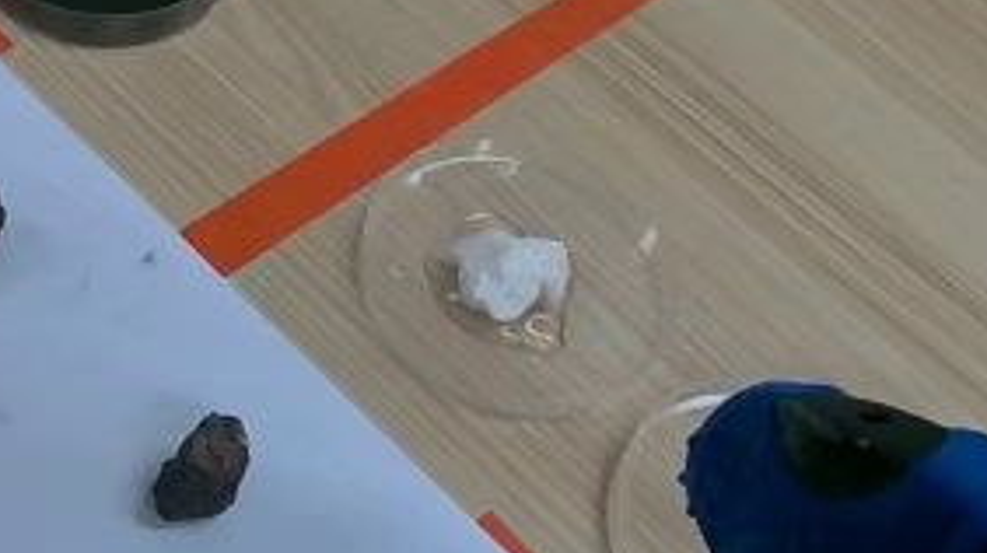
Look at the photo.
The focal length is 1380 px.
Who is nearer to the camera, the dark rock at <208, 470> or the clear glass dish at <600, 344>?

the dark rock

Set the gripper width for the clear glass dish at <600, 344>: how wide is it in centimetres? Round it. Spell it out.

nine centimetres

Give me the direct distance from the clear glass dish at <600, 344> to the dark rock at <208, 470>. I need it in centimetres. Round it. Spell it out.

thirteen centimetres

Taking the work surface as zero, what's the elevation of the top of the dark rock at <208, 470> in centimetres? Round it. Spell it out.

two centimetres

